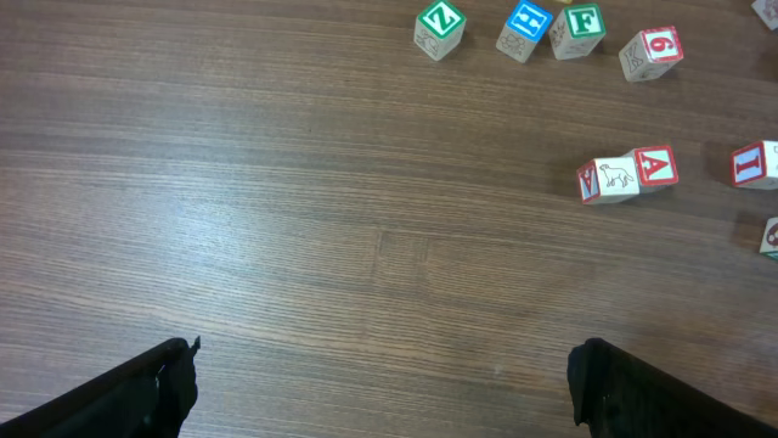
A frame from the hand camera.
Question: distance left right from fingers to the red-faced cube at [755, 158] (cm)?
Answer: 28.0 cm right.

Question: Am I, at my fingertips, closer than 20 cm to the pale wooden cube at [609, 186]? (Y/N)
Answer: N.

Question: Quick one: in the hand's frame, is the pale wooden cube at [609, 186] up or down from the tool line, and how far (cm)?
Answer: 3.3 cm down.

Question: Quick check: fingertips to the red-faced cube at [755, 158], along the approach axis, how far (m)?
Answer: 0.220 m.

